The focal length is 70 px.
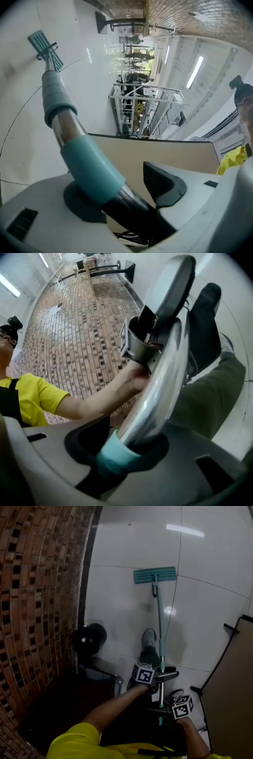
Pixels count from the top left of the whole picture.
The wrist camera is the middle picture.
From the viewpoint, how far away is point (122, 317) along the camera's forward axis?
79.8 centimetres

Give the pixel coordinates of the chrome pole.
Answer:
(162, 381)

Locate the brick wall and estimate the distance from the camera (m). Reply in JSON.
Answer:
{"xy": [82, 327], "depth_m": 0.731}

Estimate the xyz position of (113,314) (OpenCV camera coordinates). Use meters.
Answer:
(-0.150, -0.845, 0.783)

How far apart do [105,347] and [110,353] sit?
0.301 ft

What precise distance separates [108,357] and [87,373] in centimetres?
29.2

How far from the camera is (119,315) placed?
79.2 centimetres

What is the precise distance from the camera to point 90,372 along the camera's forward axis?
750 mm

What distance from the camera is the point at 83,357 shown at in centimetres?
73.8

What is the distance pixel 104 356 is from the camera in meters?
0.771

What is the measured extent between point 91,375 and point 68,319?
3.067 ft

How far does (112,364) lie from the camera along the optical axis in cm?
78.1

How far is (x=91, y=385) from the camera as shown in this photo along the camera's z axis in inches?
29.57

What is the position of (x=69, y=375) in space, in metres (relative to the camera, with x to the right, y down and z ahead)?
(-0.647, -0.042, 0.715)

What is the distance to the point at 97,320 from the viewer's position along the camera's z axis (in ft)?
2.484

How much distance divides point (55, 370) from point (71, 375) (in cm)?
26.4
